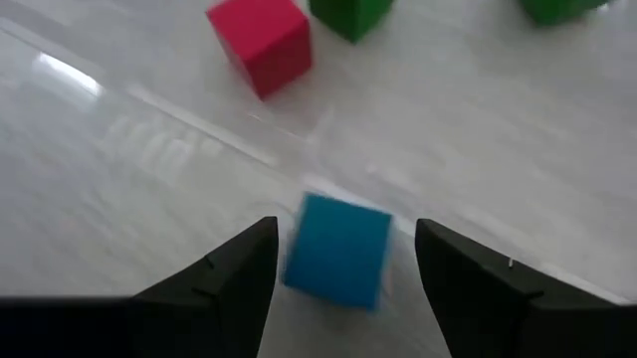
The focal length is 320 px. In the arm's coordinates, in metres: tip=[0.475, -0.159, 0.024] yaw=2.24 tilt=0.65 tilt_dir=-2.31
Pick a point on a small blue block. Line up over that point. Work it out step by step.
Small blue block: pixel (337, 250)
Going straight down, the gripper lands at: (349, 235)
Error right in the picture ≈ -0.003 m
Error up in the picture ≈ -0.005 m
Picture right, in the arm's axes = (cos(yaw), sin(yaw)) = (cos(2.24), sin(2.24)) = (-0.620, 0.784)
Picture up, in the arm's axes = (-sin(yaw), cos(yaw)) = (-0.784, -0.620)
Move = error right * picture right + error up * picture up = -0.003 * (-0.620, 0.784) + (-0.005) * (-0.784, -0.620) = (0.006, 0.001) m
New position = tip + move = (0.475, -0.159) + (0.006, 0.001) = (0.481, -0.158) m
Length of the move = sqrt(0.006^2 + 0.001^2) = 0.006 m
Lined up before moving (within 0.02 m)? 0.006 < 0.02, so yes
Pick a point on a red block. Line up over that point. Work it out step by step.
Red block: pixel (261, 43)
Going straight down, the gripper lands at: (349, 235)
Error right in the picture ≈ -0.032 m
Error up in the picture ≈ 0.074 m
Picture right, in the arm's axes = (cos(yaw), sin(yaw)) = (cos(2.24), sin(2.24)) = (-0.620, 0.784)
Picture up, in the arm's axes = (-sin(yaw), cos(yaw)) = (-0.784, -0.620)
Move = error right * picture right + error up * picture up = -0.032 * (-0.620, 0.784) + 0.074 * (-0.784, -0.620) = (-0.038, -0.071) m
New position = tip + move = (0.475, -0.159) + (-0.038, -0.071) = (0.437, -0.230) m
Length of the move = sqrt((-0.038)^2 + (-0.071)^2) = 0.081 m
Lined up before moving (within 0.02 m)? 0.081 >= 0.02, so no
